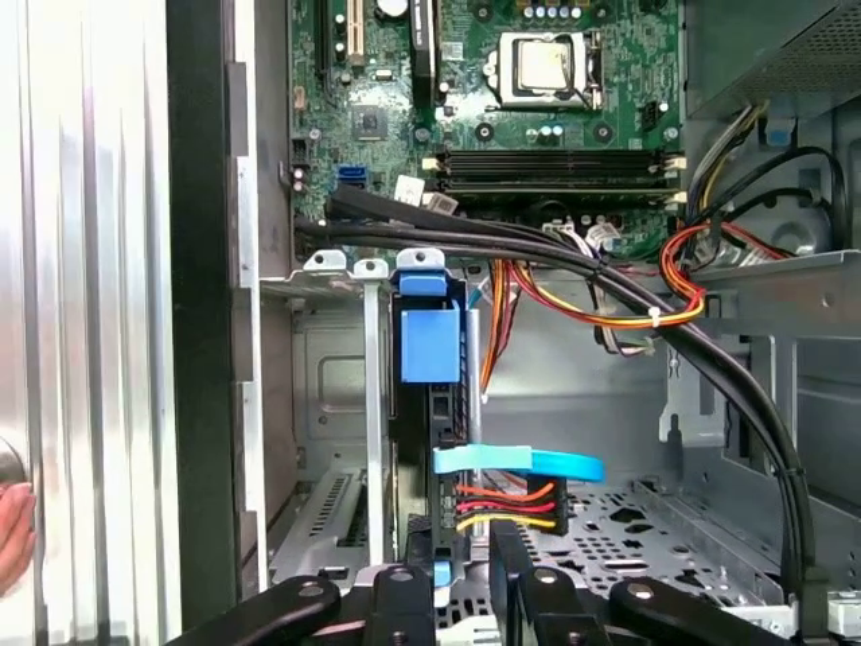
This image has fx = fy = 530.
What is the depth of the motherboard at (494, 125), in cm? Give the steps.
Physical span: about 24.7 cm
Opposite edges: (291, 125), (681, 125)
Span in the image = 681 - 291 = 390 px
Depth = focal length * physical span / span in the image = 530 * 24.7 / 390 = 33.6 cm
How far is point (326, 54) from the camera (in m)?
0.32
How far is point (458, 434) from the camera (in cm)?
20.1
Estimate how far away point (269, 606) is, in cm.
9.7
